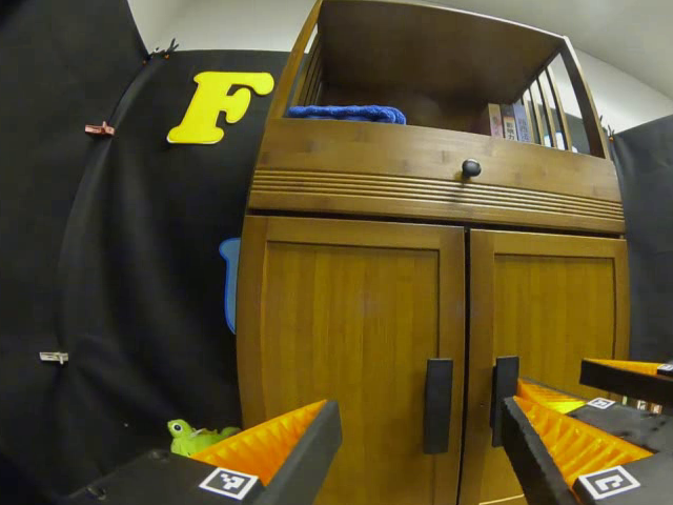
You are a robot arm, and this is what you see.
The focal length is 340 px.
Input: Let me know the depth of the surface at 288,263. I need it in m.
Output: Estimated at 0.403 m.
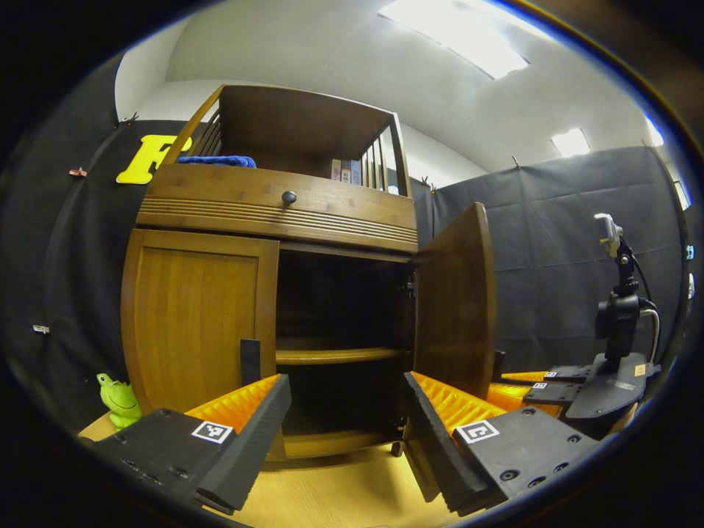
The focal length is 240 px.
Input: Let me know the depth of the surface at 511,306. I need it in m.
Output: Estimated at 0.907 m.
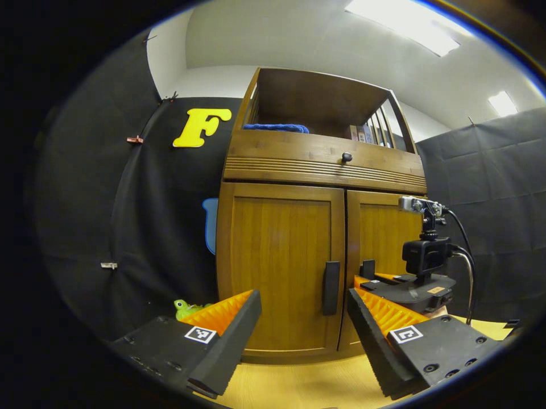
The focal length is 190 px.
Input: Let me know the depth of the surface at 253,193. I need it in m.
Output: Estimated at 0.384 m.
